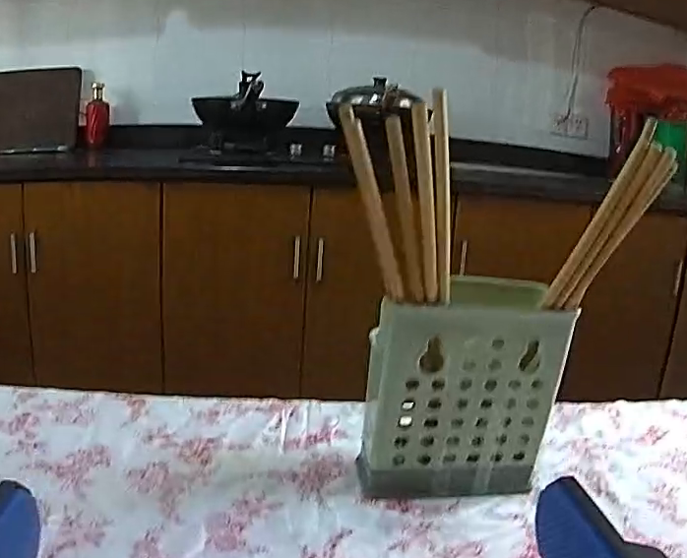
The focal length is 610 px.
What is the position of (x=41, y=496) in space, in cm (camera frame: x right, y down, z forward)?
(-19.0, 13.7, 33.2)

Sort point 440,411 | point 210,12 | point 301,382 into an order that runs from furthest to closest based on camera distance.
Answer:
point 210,12 → point 301,382 → point 440,411

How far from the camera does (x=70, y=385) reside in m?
1.484

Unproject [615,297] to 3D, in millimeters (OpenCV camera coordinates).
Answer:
(782, 43, 1612)

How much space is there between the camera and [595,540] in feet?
0.301

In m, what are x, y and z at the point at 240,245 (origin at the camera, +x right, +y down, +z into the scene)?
(-0.248, -0.082, 1.450)

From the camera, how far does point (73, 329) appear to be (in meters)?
1.446

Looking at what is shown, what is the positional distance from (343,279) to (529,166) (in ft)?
3.064

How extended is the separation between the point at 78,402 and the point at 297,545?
0.247 m

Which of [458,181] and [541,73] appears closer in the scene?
[458,181]

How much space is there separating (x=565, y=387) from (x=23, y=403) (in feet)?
5.047

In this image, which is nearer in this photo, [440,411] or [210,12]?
[440,411]

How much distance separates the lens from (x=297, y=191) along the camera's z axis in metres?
1.438

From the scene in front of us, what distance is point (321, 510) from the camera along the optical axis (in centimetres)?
36.1

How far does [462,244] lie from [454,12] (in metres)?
0.907

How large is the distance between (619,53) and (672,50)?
0.269 m

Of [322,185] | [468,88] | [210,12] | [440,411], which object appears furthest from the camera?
[468,88]

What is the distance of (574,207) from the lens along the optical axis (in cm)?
153.3

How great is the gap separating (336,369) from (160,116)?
1.006 metres

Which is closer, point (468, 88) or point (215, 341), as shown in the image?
point (215, 341)

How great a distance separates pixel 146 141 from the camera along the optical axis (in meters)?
1.851

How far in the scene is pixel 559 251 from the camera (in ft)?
5.114

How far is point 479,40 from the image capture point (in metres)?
1.933
